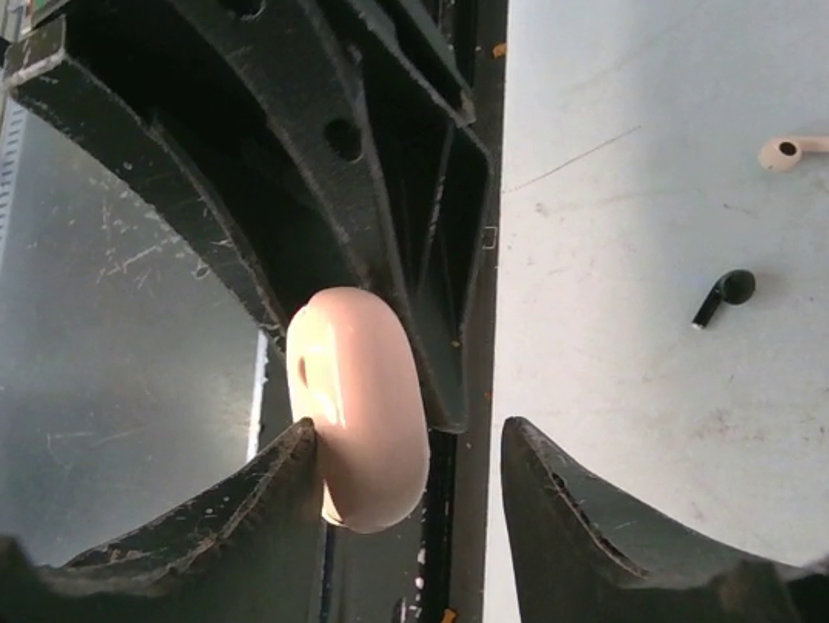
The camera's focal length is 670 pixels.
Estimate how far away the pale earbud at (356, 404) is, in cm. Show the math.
Physical size ~ 5.5 cm
Endpoints: (336, 289), (379, 530)
Apparent size = sqrt((379 - 336)**2 + (530 - 289)**2) = 245 px
Distance = focal length * physical size / apparent size = 670 * 5.5 / 245 = 15.0 cm
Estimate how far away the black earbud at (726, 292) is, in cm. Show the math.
Physical size ~ 2.6 cm
Endpoints: (699, 310), (753, 276)
Apparent size = sqrt((753 - 699)**2 + (310 - 276)**2) = 64 px
Distance = focal length * physical size / apparent size = 670 * 2.6 / 64 = 27.2 cm
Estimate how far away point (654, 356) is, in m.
0.303
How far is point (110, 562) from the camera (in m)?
0.073
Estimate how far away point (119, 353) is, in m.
0.497
